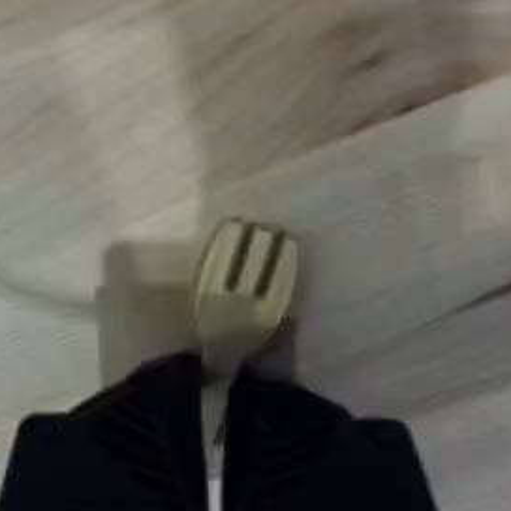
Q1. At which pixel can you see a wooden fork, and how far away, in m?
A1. (243, 282), 0.188 m

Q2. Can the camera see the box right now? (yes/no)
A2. No.

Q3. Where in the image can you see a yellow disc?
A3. I can't tell, because I don't see any yellow disc.

